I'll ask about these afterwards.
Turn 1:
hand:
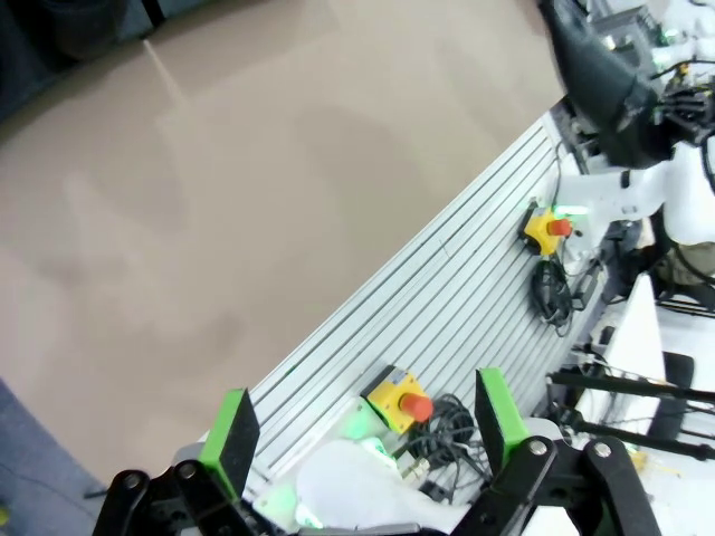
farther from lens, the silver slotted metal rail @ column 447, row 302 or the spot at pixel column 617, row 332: spot at pixel column 617, row 332
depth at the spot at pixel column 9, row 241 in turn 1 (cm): 26
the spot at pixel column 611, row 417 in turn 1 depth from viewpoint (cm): 106
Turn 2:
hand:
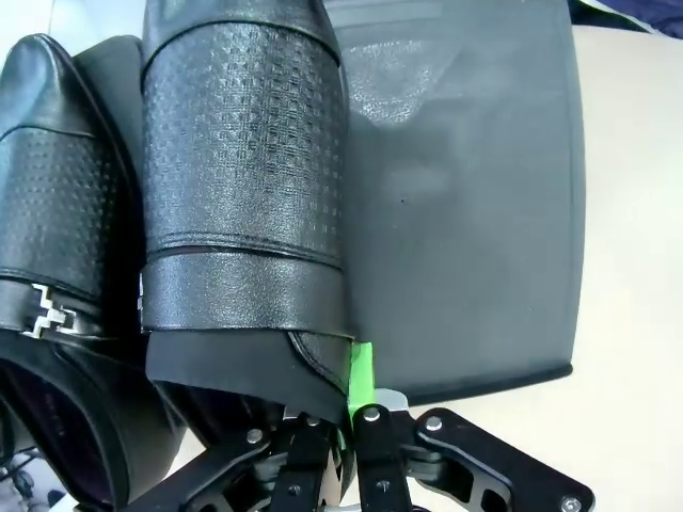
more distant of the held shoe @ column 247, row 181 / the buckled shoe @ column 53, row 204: buckled shoe
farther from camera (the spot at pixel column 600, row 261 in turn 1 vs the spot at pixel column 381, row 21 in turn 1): spot at pixel column 600, row 261 in turn 1
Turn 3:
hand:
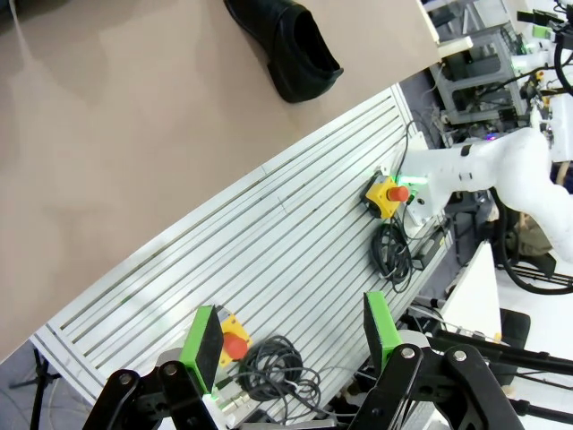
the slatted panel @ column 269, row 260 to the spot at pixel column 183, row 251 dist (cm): 18
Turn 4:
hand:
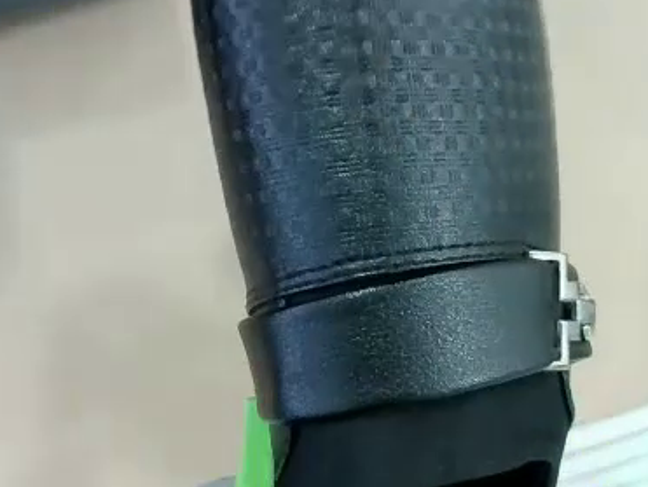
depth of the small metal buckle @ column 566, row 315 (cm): 11
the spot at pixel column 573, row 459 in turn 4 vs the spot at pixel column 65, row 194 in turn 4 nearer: spot at pixel column 65, row 194 in turn 4
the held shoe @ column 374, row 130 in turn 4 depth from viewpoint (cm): 10
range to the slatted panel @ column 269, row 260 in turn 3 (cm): 64
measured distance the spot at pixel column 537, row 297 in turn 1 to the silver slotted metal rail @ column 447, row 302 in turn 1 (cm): 27
